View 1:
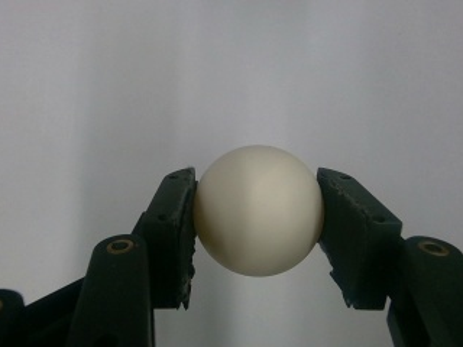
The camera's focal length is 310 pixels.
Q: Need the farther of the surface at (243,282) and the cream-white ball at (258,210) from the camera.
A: the surface at (243,282)
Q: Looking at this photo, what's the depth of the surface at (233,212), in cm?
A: 7.3 cm
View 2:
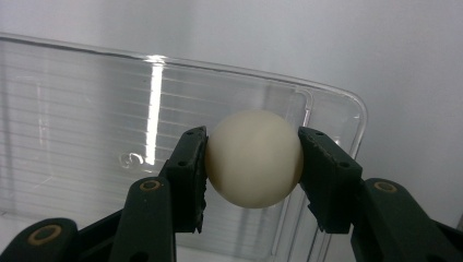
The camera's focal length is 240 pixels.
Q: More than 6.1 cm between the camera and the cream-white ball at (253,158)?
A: yes
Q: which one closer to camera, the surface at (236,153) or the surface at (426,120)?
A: the surface at (236,153)
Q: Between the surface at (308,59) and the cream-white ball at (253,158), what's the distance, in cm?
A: 10.7 cm
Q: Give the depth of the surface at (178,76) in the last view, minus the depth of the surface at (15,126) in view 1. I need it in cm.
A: -6.1 cm
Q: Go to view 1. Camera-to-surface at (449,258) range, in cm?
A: 6.4 cm
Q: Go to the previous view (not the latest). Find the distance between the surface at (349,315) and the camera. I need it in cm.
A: 19.1 cm
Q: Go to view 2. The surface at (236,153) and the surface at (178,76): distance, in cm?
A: 10.5 cm
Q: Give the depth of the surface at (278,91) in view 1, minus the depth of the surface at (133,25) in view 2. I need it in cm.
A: 5.3 cm
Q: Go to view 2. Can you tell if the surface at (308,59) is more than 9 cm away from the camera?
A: yes
